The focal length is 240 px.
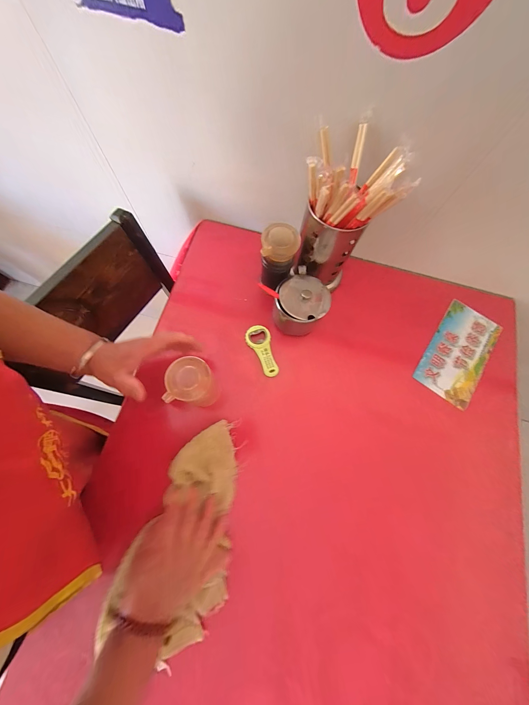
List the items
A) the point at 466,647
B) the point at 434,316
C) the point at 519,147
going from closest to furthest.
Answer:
1. the point at 519,147
2. the point at 466,647
3. the point at 434,316

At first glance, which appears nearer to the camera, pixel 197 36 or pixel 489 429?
pixel 197 36

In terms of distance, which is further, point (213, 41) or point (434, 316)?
point (434, 316)

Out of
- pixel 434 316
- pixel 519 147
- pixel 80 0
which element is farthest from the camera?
pixel 434 316

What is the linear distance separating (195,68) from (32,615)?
585mm

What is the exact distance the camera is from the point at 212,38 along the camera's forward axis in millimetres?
275

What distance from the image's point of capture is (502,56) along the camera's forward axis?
0.243 m

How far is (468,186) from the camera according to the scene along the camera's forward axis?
0.355 metres

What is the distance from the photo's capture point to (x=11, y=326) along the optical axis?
28.4 cm

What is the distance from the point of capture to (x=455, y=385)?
1.509ft

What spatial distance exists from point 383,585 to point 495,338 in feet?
1.604

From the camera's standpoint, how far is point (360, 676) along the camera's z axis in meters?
0.335

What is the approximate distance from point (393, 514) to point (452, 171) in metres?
0.524

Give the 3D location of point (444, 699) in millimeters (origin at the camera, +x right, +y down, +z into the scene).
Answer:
(242, 468, 335)

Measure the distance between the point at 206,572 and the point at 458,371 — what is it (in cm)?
53.9

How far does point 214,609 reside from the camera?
34.0cm

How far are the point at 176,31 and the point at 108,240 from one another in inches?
11.55

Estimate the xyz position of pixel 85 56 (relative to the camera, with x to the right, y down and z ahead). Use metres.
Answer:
(-0.229, -0.379, 0.304)

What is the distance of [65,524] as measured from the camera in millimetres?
265

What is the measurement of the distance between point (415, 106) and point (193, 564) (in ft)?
2.076

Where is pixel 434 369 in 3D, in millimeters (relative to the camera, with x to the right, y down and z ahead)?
(327, 31, 469)

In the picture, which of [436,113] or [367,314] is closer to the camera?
[436,113]

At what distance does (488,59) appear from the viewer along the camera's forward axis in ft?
0.811
